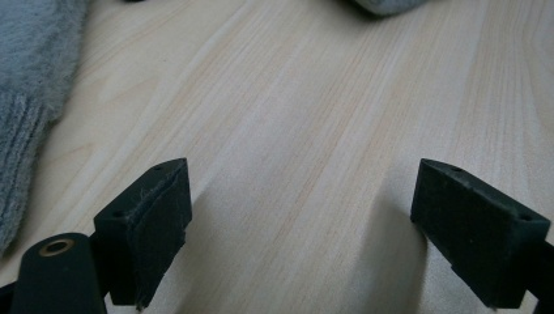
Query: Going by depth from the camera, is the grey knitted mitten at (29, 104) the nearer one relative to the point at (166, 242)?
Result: No
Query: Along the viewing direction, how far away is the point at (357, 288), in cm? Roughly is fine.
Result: 9
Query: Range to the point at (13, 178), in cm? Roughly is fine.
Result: 10
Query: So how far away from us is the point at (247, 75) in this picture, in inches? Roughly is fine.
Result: 5
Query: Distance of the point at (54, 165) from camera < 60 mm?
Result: No
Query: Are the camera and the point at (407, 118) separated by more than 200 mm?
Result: No
